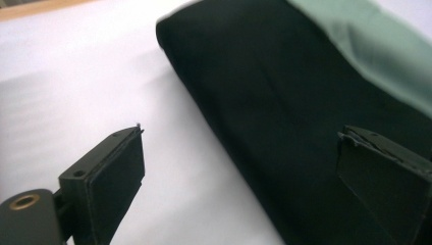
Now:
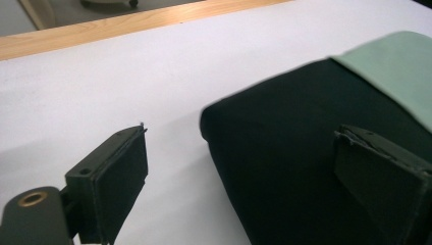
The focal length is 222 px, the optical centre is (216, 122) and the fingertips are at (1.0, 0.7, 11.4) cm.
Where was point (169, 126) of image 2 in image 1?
[138, 60]
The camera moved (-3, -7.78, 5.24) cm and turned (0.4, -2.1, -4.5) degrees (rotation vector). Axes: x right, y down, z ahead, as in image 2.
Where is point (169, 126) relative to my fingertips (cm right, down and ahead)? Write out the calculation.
Same point in image 1: (138, 60)
Lens distortion: small
Corrected for the turn = (138, 60) rotated by (-0.4, 2.1, 4.5) degrees = (152, 57)
Shift in y = 57 - 126 = -69 px
Pixels from centre = 57 - 122 = -65 px
Depth = (focal length * move down - pixels from centre * move ahead) / shift = (222 * (-7.78) - (-65) * 5.24) / (-69) = (-1727.16 - (-340.6)) / (-69) = -1386.56 / (-69) = 20.1 cm
Right of the camera = (x - centre x) * depth / focal length = (169 - 216) * 20.1 / 222 = -4.3 cm
Down from the camera = (y - centre y) * depth / focal length = (126 - 122) * 20.1 / 222 = 0.4 cm
Offset = (right, down, depth) - fingertips = (-4.3, 0.4, 20.1) - (1.0, 0.7, 11.4) = (-5.3, -0.3, 8.7) cm
Between the fingers? no
